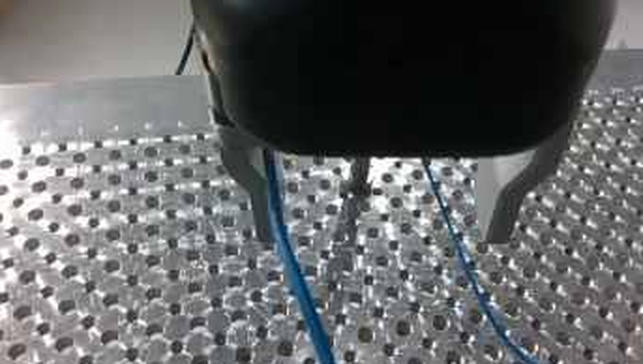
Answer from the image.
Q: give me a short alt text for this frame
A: A robot gripper over a shiny perforated metal table with blue cables running across it.
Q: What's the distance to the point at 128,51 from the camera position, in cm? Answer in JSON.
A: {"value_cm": 155.3}
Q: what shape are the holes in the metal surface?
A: The holes are round.
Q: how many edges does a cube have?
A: 12 edges
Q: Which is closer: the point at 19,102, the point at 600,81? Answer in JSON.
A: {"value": "point at 19,102"}
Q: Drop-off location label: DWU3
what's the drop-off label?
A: DWU3
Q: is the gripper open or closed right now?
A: The gripper is open, with its two fingers spread well apart.
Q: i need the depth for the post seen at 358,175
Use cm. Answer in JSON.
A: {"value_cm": 33.6}
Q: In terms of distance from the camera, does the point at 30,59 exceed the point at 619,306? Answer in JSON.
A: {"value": true}
